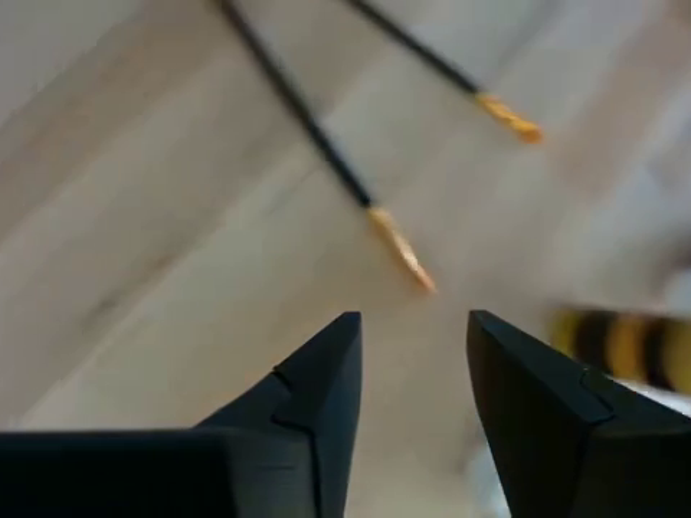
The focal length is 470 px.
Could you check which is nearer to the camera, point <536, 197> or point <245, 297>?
point <245, 297>
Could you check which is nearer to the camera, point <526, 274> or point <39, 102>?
point <39, 102>
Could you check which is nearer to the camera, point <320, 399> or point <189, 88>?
point <320, 399>
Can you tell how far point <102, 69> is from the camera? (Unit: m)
0.171
